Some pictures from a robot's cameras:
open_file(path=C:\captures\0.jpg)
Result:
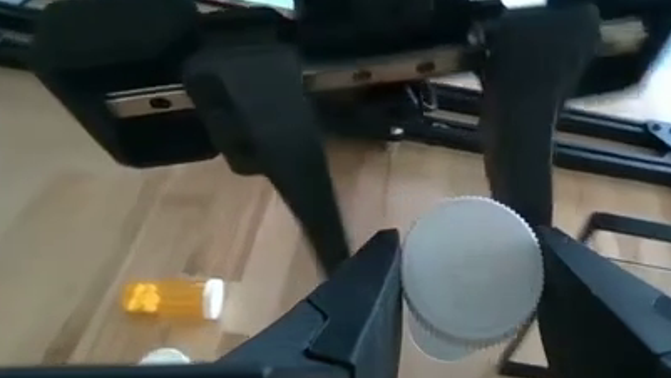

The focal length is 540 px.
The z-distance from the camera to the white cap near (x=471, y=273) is 3.7 inches.
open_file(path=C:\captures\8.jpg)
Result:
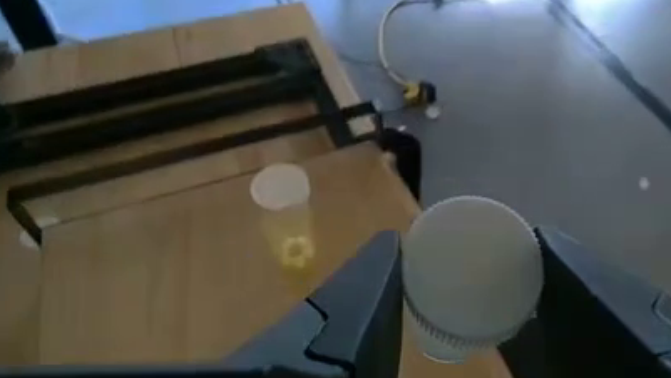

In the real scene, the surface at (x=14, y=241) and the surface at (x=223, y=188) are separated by 10.3 inches, point to point.
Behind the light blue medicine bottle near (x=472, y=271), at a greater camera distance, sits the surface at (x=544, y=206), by 56.1 inches.
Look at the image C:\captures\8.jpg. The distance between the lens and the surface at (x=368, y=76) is 75.2 inches.
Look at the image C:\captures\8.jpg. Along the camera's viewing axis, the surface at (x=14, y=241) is 19.8 inches out.
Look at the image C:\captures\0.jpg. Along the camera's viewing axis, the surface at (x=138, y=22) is 6.0 inches out.
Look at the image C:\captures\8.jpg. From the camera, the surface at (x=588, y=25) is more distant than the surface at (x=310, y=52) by 56.9 inches.
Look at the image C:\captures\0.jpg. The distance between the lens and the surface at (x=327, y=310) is 2.8 inches.
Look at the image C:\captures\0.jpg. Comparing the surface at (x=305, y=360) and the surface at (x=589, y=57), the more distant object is the surface at (x=589, y=57).
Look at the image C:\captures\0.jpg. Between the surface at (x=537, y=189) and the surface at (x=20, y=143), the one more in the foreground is the surface at (x=537, y=189).
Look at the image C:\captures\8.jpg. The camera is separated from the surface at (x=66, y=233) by 12.8 inches.
